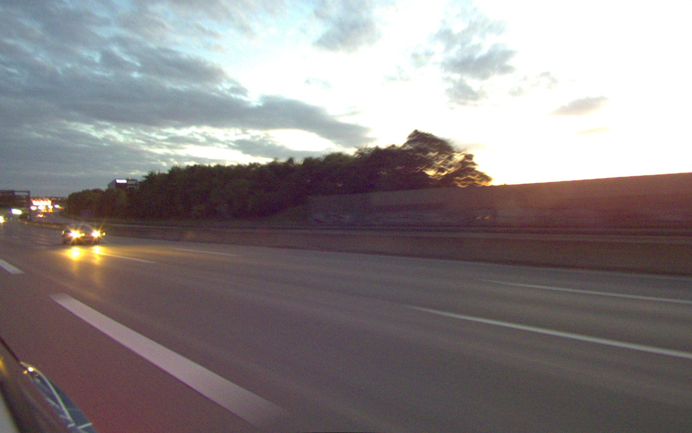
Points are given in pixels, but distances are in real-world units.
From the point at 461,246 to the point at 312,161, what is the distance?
54942 mm

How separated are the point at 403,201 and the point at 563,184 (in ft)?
52.3

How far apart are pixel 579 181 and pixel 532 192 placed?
3.68m

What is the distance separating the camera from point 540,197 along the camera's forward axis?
31822 mm

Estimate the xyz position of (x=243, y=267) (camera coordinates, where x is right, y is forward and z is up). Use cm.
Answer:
(-334, 1234, -173)

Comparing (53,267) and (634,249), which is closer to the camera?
(634,249)

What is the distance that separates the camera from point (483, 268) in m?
11.7

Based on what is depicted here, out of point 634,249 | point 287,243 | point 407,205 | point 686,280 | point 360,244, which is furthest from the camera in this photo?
point 407,205

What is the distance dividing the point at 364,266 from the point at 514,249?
5.24 meters

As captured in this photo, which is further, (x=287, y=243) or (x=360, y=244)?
(x=287, y=243)

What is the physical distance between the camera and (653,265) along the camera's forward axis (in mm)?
10012

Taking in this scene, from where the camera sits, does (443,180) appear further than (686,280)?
Yes

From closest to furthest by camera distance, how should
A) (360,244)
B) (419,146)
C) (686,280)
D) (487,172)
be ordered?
(686,280)
(360,244)
(487,172)
(419,146)

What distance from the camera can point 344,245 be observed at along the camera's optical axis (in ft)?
58.0

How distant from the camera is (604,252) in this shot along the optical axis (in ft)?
35.6

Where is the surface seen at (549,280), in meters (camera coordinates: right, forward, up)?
(5.24, 9.01, -1.59)

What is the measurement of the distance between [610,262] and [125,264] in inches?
652

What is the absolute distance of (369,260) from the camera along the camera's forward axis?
47.2 feet

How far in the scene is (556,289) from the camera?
25.6 feet

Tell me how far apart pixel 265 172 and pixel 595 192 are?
52.8 meters

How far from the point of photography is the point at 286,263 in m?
13.5

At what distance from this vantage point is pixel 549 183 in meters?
31.3

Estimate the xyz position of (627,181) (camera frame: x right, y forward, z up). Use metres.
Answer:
(22.19, 27.82, 2.54)
